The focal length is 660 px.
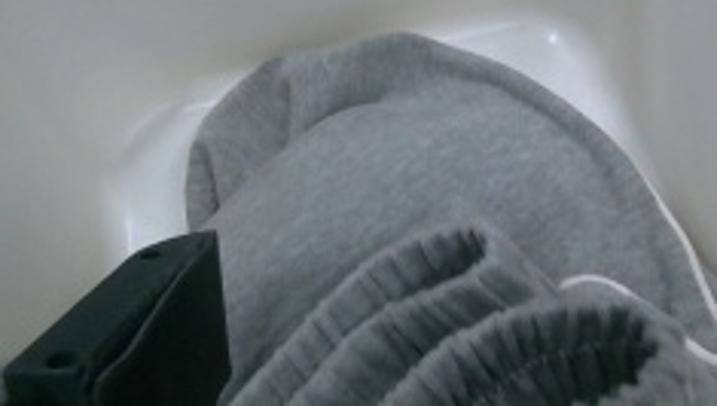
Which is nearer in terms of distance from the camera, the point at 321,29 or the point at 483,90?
the point at 483,90

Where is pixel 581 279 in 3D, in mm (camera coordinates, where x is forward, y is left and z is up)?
(183, -64, -22)

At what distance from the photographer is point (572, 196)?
0.19 m

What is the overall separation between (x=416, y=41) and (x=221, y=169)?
77 millimetres

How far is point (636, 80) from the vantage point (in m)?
0.22

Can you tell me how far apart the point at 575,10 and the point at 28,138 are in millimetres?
189

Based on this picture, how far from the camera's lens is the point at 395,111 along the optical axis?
20.8 centimetres

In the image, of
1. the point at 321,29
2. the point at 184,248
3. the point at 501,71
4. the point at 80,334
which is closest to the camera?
the point at 80,334

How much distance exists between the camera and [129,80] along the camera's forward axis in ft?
0.77

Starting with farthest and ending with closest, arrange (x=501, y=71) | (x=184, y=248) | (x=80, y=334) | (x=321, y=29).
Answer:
(x=321, y=29)
(x=501, y=71)
(x=184, y=248)
(x=80, y=334)

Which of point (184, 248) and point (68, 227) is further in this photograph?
point (68, 227)

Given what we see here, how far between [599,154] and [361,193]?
0.241 ft

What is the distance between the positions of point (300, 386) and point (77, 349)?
67mm

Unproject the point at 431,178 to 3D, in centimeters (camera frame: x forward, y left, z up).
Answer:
(18.8, -2.1, 0.7)

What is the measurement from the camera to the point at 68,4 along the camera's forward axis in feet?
0.66

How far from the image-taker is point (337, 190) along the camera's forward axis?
18.7 cm

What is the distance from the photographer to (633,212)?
189 millimetres

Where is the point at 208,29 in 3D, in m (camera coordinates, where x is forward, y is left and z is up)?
(0.230, 0.049, 0.058)

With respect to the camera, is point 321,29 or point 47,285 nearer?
point 47,285

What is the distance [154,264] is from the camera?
0.09 meters

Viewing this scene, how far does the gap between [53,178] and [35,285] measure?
3.8 centimetres

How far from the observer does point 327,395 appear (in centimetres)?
12.3
